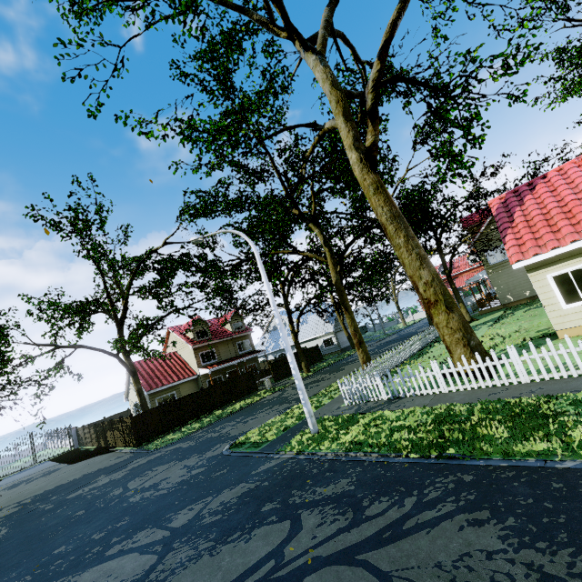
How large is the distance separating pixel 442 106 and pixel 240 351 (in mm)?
29691

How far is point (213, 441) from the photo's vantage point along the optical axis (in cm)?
1487

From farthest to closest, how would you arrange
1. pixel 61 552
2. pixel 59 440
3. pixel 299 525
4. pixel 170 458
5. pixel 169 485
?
pixel 59 440 > pixel 170 458 > pixel 169 485 > pixel 61 552 > pixel 299 525

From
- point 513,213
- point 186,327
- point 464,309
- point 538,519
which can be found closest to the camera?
point 538,519

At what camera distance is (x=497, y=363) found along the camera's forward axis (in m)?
8.90

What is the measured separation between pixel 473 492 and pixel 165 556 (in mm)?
6304

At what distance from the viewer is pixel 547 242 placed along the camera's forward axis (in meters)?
10.9

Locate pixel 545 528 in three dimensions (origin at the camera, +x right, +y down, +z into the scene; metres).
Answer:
(3.37, 3.16, 3.86)

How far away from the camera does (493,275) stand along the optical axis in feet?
88.4

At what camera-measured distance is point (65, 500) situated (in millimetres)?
13281

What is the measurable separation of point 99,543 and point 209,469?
3622 mm

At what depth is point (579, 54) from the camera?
21.9 metres

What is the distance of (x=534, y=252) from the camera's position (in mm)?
11000

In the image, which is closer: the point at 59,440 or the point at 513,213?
the point at 513,213

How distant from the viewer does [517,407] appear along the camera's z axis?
7109 mm

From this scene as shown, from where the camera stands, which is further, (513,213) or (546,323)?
(546,323)

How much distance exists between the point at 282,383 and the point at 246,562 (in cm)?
2363

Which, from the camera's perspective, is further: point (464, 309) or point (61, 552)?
point (464, 309)

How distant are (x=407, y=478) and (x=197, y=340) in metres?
28.8

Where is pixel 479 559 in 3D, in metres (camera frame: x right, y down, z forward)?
(2.43, 3.46, 3.74)

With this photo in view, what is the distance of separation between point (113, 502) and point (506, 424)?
13.1 metres

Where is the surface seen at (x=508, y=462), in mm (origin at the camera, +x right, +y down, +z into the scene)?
(4108, 3233, 5488)

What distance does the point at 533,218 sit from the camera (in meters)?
12.1
